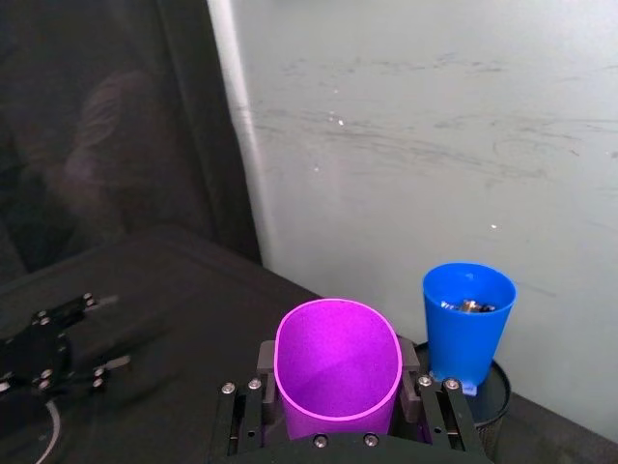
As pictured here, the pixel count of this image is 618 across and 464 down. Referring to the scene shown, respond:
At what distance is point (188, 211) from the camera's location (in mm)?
885

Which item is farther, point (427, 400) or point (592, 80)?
point (592, 80)

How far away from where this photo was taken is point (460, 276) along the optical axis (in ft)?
0.98

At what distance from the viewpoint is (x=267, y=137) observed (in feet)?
3.10

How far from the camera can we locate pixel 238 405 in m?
0.14

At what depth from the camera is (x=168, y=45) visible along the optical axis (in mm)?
737

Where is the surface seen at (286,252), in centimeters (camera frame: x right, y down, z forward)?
(-6.3, 5.8, 109.3)

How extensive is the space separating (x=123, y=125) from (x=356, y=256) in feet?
1.85

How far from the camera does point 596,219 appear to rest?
19.50 inches

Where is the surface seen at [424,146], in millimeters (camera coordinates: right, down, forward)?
(195, -145, 638)

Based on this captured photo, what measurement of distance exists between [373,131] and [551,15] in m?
0.32

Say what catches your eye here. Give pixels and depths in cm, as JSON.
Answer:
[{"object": "blue cup", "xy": [468, 320], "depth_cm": 24.5}, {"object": "purple cup", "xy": [338, 362], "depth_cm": 17.4}]

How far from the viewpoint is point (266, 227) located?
1111 millimetres

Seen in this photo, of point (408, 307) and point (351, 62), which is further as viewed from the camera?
point (408, 307)

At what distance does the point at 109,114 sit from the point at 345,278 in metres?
0.63

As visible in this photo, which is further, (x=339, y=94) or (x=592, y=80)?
(x=339, y=94)

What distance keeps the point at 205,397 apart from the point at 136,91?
0.61 m

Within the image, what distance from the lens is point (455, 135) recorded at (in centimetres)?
59.1
